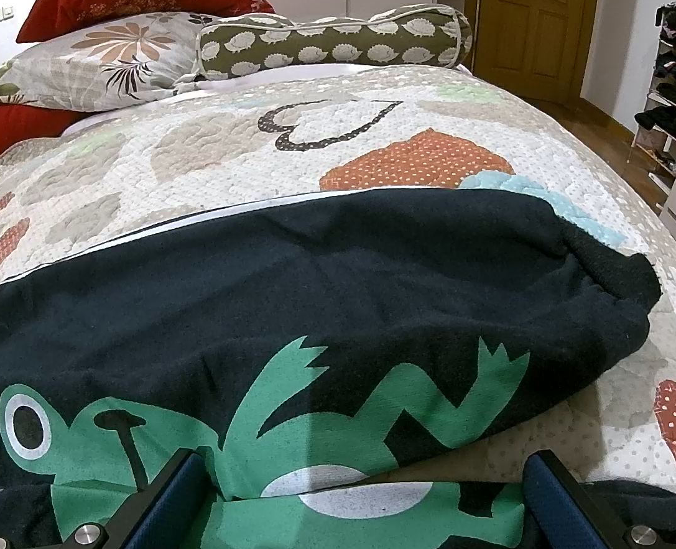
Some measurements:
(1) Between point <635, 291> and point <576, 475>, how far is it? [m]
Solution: 0.070 m
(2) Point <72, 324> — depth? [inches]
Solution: 5.8 in
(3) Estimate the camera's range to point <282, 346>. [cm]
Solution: 11.2 cm
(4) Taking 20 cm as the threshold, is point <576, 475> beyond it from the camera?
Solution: no
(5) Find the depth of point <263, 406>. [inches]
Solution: 4.0 in
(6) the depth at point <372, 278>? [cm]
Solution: 14.6 cm
